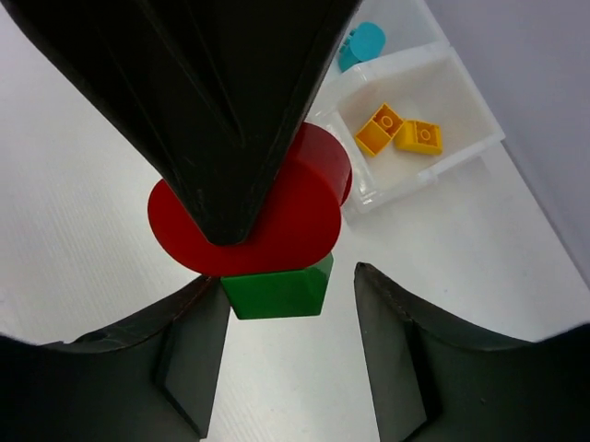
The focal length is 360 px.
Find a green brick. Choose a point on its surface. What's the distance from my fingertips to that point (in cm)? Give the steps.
Where the fingertips would meet: pixel (291, 270), depth ≈ 14.9 cm
Green brick: pixel (289, 294), depth ≈ 11.9 cm
Forward = object depth − fingertip depth = 11.9 − 14.9 = -3.0 cm
Right of the fingertips ≈ -0.1 cm
Down from the fingertips ≈ 0.4 cm
Total distance = √(forward² + right² + down²) = √((-3.0)² + (-0.1)² + 0.4²) = 3.0 cm
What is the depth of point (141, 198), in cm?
32.4
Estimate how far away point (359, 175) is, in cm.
36.5
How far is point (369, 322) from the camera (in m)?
0.12
